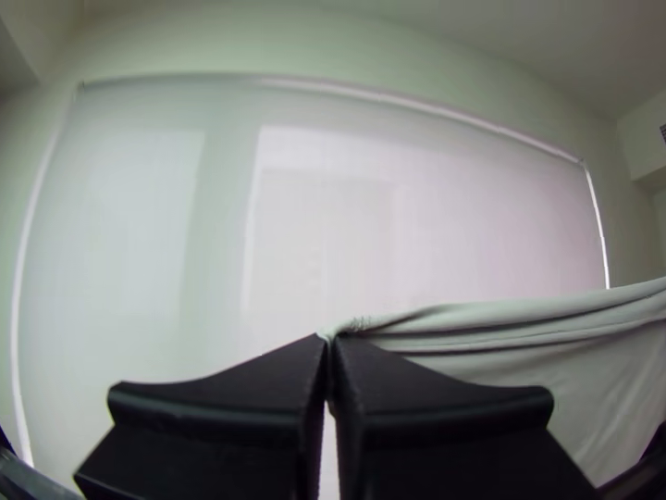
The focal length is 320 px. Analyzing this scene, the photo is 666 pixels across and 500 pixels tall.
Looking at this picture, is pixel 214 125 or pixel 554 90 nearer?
pixel 214 125

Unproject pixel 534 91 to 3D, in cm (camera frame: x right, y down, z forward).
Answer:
(75.4, -59.7, 91.4)

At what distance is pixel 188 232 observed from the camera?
0.625 meters

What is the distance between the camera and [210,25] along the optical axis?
0.764m

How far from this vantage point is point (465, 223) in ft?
2.406

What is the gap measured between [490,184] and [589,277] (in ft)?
1.577

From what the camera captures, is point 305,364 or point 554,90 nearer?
point 305,364

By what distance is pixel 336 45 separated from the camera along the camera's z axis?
797mm

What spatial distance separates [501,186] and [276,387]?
886 mm

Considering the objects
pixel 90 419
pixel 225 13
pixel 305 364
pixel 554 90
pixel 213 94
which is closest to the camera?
pixel 305 364

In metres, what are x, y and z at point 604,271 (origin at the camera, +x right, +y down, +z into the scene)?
(0.933, 0.071, 0.801)

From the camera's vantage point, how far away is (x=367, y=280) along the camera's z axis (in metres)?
0.667

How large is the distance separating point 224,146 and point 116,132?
31.8 centimetres

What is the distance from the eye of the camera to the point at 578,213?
0.819 meters

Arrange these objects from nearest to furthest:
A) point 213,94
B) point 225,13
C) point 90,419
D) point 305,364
point 305,364, point 90,419, point 213,94, point 225,13

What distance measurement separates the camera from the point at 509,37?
2.745ft

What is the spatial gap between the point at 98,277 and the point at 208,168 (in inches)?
13.88

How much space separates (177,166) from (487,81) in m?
0.977

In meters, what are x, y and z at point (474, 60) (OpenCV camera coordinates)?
(0.490, -0.659, 0.890)

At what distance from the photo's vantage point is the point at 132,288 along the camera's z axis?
57.6 centimetres

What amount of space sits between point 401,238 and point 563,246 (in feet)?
1.793

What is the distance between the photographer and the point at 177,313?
58.5 centimetres

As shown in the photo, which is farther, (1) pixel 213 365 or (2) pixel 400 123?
(2) pixel 400 123
